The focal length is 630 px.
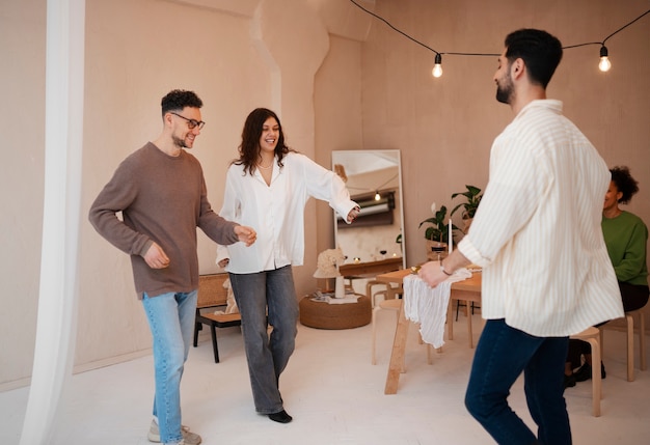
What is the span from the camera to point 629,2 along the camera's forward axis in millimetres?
5676

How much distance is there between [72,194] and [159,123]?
2.53 m

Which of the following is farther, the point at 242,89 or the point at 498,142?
the point at 242,89

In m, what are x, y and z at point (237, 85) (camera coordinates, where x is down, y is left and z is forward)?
(-1.30, 0.83, 5.92)

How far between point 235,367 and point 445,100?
386cm

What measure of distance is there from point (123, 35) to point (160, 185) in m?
2.47

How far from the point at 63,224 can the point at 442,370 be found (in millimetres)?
2893

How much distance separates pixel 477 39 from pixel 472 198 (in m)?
1.71

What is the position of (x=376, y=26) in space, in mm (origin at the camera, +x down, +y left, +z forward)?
(-2343, -614, 7469)

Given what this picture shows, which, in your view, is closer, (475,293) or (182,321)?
(182,321)

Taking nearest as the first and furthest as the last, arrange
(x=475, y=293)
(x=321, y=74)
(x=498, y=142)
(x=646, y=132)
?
(x=498, y=142) < (x=475, y=293) < (x=646, y=132) < (x=321, y=74)

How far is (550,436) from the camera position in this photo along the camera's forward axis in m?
2.27

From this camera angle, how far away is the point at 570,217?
2.03 metres

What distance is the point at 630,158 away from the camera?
5.72 metres

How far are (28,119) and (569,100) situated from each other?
4.74m

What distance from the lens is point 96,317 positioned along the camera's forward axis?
4.90 meters

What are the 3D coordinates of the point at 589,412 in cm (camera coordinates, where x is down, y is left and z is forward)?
(111, -155, 366)

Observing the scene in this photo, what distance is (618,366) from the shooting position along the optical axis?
15.1 ft

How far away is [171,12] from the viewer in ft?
17.5

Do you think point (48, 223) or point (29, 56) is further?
point (29, 56)

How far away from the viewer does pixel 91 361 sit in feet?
16.0

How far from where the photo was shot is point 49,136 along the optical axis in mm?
2807

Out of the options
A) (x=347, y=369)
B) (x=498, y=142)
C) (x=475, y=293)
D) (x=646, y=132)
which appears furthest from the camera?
(x=646, y=132)
